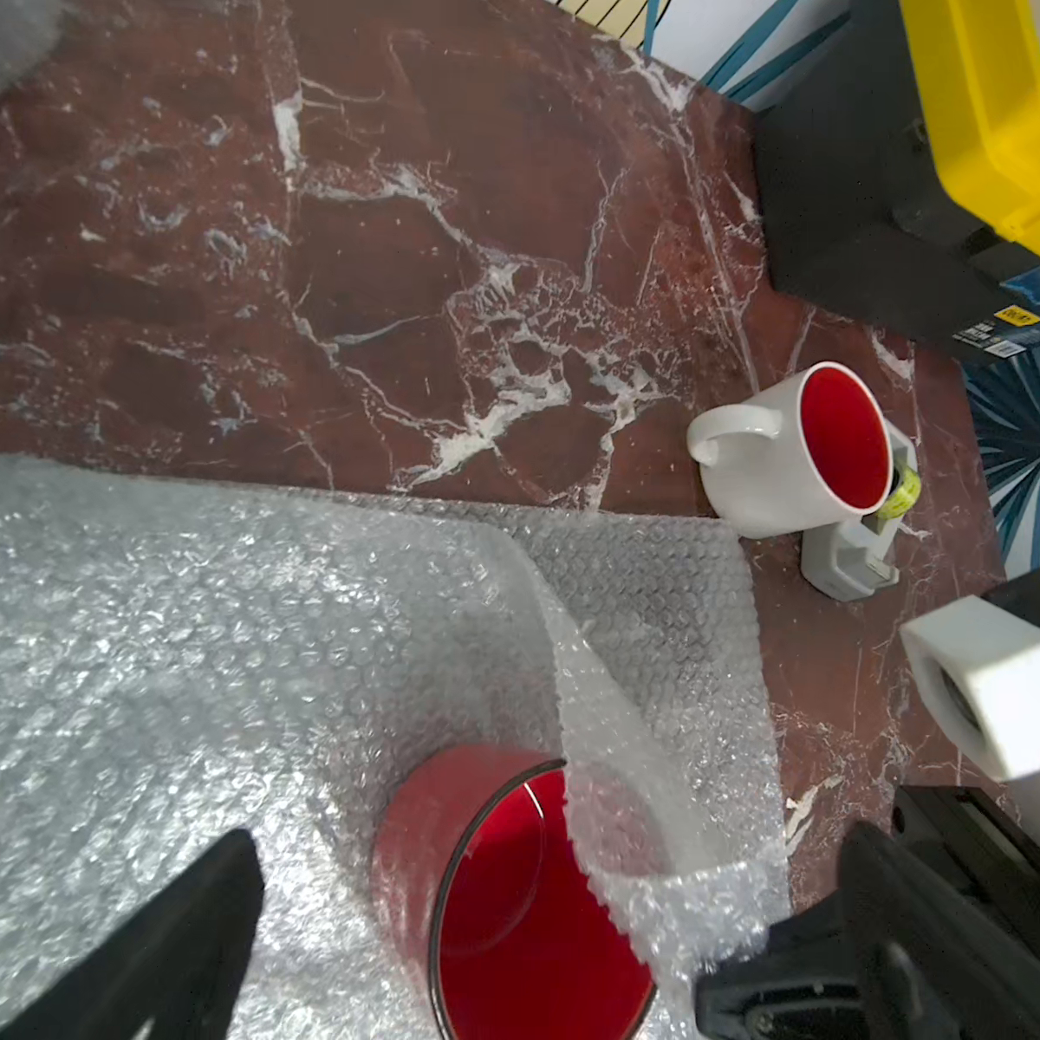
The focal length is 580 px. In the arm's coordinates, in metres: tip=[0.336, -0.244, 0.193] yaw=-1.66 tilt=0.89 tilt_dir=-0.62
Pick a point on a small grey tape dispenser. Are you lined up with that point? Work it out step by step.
Small grey tape dispenser: at (848, 563)
Going straight down, the gripper lands at: (321, 753)
Gap right in the image ≈ 0.320 m
Gap up in the image ≈ 0.099 m
Image right, in the arm's axes = (cos(yaw), sin(yaw)) = (cos(-1.66), sin(-1.66)) = (-0.089, -0.996)
Image up, in the arm's axes = (-sin(yaw), cos(yaw)) = (0.996, -0.089)
Move = gap right × image right + gap up × image up = 0.320 × (-0.089, -0.996) + 0.099 × (0.996, -0.089) = (0.070, -0.328) m
Target = tip + move = (0.336, -0.244) + (0.070, -0.328) = (0.406, -0.572) m
Length of the move = √(0.070² + (-0.328)²) = 0.335 m
Lined up (within 0.02 m)? 0.335 ≥ 0.02, so no
